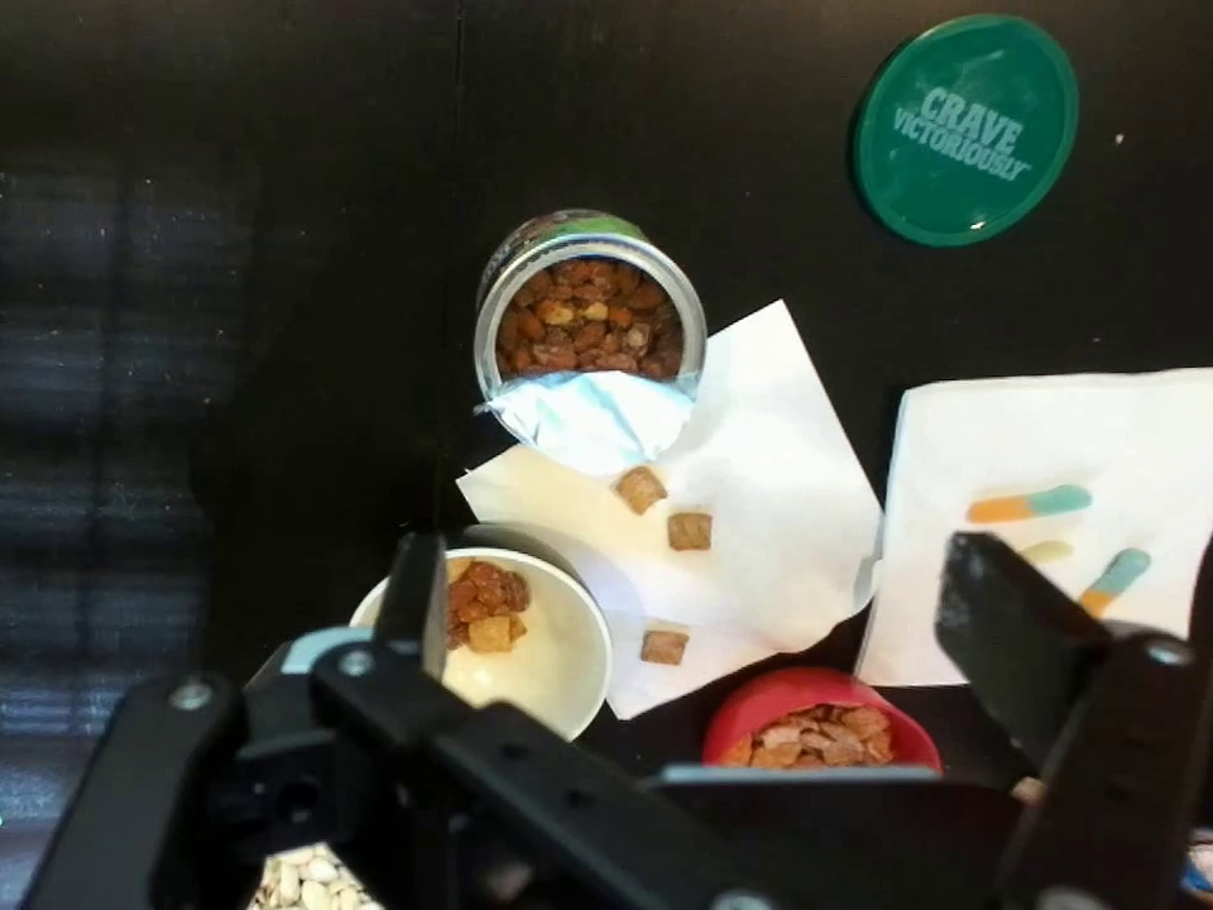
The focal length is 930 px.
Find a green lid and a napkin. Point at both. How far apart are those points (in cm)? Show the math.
Green lid: at (969, 115), depth: about 36.7 cm
Napkin: at (1132, 437), depth: about 43.2 cm
Gap across the image: about 16.5 cm
Depth gap = 43.2 - 36.7 = 6.5 cm
Total distance = sqrt(gap across the image^2 + depth gap^2) = sqrt(16.5^2 + 6.5^2) = 17.7 cm
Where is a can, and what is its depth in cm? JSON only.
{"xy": [576, 231], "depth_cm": 33.3}
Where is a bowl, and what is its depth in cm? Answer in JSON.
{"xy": [549, 674], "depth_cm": 43.6}
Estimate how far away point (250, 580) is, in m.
0.444
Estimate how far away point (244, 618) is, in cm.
45.1
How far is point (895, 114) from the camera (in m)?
0.366
